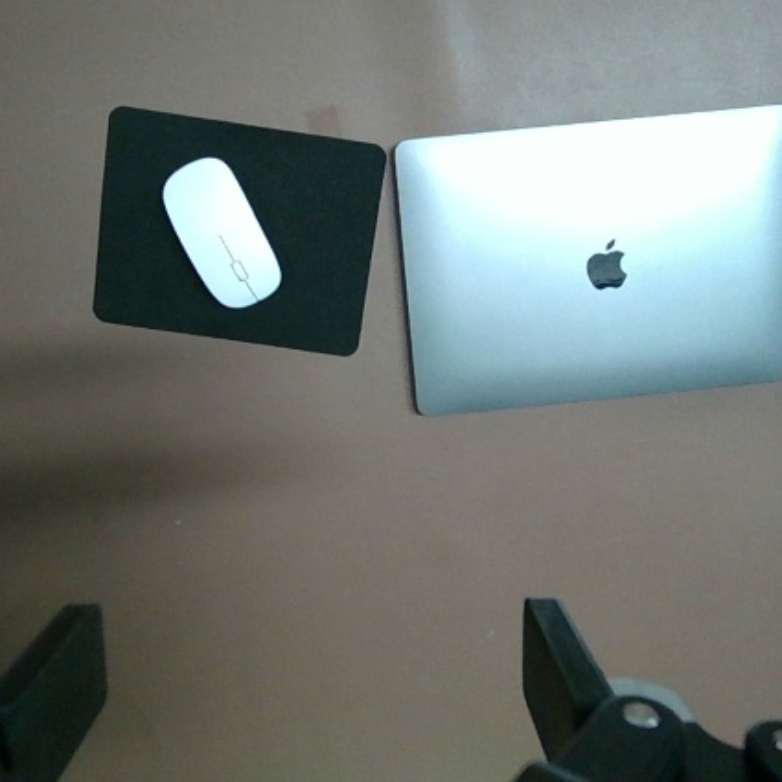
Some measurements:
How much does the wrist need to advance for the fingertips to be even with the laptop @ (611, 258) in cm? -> roughly 38.5 cm
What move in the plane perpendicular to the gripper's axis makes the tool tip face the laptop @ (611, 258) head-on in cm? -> 19.8 cm to the right; 9.7 cm up
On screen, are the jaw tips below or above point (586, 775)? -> above
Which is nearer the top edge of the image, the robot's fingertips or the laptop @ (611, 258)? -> the laptop @ (611, 258)
